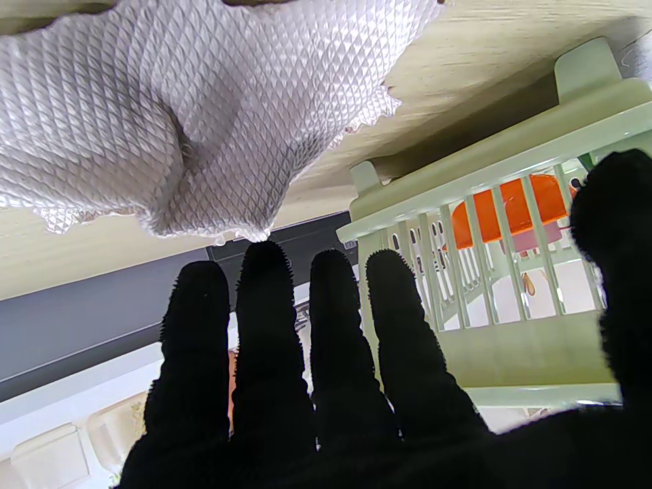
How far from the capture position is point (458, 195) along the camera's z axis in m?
0.26

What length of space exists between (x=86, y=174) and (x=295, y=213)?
1.109ft

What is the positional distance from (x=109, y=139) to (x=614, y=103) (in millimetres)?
256

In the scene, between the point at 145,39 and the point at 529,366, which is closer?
the point at 145,39

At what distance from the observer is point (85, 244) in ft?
1.03

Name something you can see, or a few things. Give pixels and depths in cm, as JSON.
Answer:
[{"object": "cloth", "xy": [120, 123], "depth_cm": 13.1}]

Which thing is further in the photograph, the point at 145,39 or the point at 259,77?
the point at 259,77

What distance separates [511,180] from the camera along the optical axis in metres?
0.24

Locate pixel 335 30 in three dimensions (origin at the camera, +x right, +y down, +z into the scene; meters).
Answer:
(0.003, -0.078, 0.133)

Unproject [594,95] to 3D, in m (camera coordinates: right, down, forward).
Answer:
(0.159, -0.088, 0.213)

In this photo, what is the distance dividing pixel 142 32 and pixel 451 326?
0.25 meters

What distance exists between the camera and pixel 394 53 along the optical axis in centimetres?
15.3

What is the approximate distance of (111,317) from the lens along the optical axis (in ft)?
1.69

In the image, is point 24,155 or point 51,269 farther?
point 51,269

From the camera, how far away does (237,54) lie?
0.416 feet

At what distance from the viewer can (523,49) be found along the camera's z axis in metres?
0.20

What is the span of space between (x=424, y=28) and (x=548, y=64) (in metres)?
0.13

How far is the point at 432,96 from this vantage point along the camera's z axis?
22.4 centimetres
